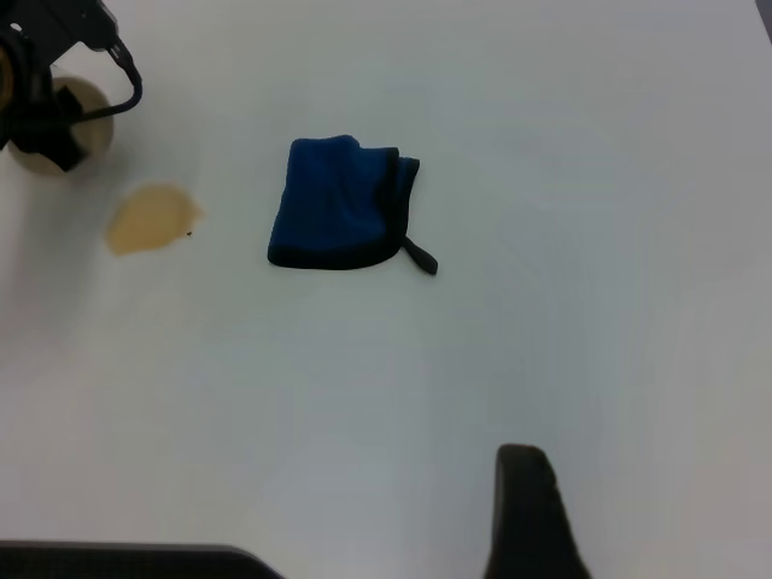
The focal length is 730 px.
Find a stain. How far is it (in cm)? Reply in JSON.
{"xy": [151, 217], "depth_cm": 60.2}
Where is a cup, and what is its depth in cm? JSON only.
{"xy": [91, 134], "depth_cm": 59.8}
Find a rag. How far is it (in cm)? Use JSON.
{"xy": [339, 199], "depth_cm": 59.0}
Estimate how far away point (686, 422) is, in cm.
49.0
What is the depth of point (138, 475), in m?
0.487
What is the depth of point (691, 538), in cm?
45.2
